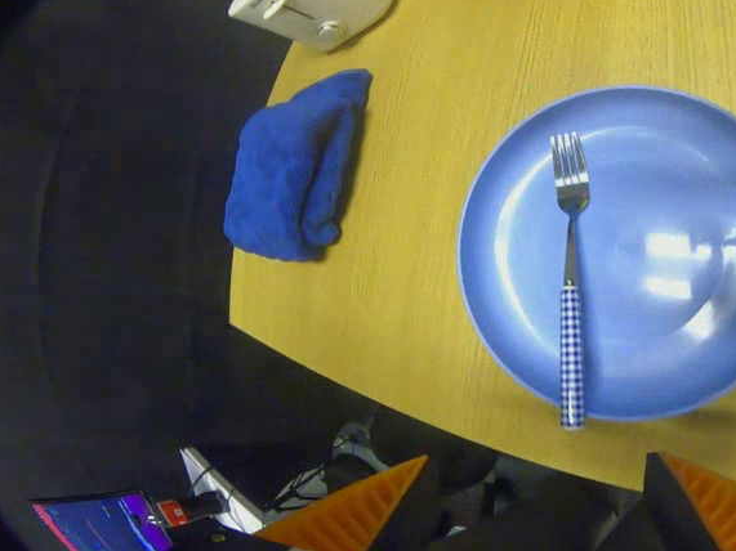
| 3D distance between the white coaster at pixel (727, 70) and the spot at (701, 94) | No white coaster in this image |
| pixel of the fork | (569, 285) |
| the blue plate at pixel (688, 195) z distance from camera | 17.7 centimetres |
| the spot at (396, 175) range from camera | 34.6 centimetres |
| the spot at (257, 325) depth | 51.5 centimetres |
